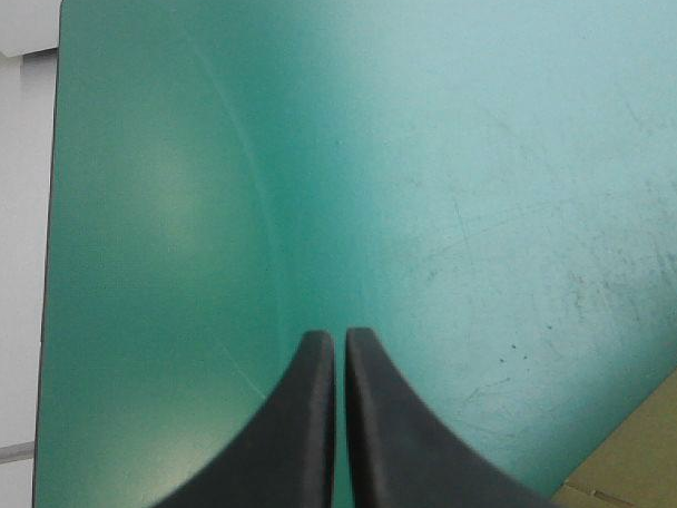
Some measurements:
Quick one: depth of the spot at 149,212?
approx. 46.7 cm
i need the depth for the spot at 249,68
approx. 49.5 cm
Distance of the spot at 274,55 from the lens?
approx. 49.5 cm
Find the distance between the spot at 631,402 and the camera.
approx. 38.5 cm
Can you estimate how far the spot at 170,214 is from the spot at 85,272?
approx. 8.4 cm
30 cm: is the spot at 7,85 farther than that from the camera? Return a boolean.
true
